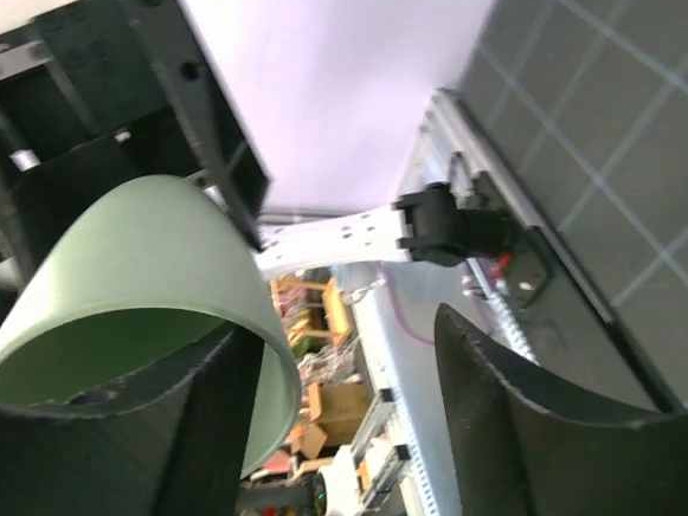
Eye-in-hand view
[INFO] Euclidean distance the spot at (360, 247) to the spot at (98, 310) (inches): 17.5
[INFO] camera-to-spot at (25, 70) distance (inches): 7.9
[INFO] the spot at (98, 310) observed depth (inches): 4.1
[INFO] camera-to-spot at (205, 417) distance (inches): 3.5
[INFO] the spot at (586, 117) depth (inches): 18.5
